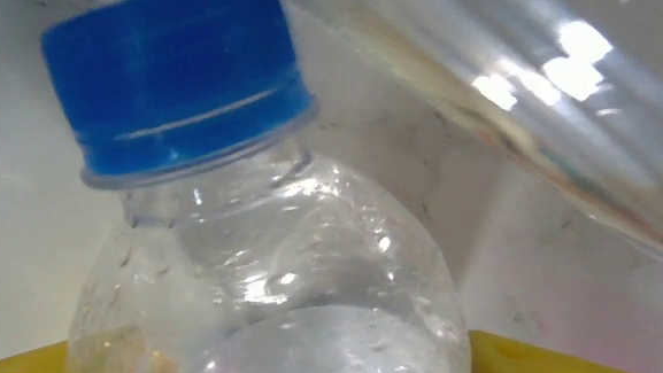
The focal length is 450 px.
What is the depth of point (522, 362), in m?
0.074
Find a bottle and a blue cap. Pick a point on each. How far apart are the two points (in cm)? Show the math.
Bottle: pixel (268, 304), depth ~ 6.8 cm
Blue cap: pixel (174, 78), depth ~ 7.1 cm
Difference in the image plane ~ 3.8 cm
Depth difference = 7.1 - 6.8 = 0.3 cm
Total distance = sqrt(difference in the image plane**2 + depth difference**2) = sqrt(3.8**2 + 0.3**2) = 3.8 cm
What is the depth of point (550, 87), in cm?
9.8
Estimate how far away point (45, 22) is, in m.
0.076
